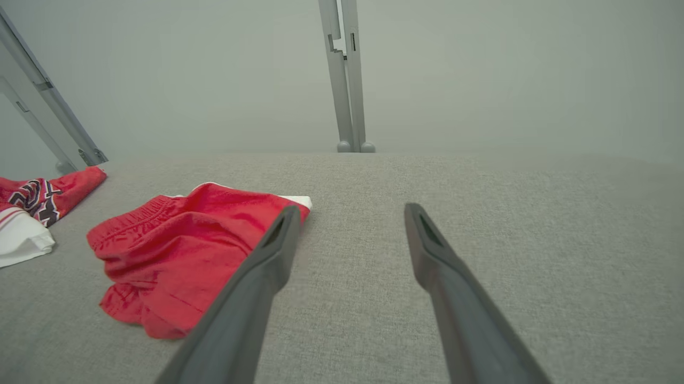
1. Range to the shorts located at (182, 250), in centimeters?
about 21.7 cm
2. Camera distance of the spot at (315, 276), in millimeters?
about 241 mm
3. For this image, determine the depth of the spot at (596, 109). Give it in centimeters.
about 53.6 cm
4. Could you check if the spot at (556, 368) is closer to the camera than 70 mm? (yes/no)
no
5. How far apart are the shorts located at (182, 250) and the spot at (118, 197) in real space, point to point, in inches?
about 11.2 in
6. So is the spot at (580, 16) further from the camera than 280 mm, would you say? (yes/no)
yes
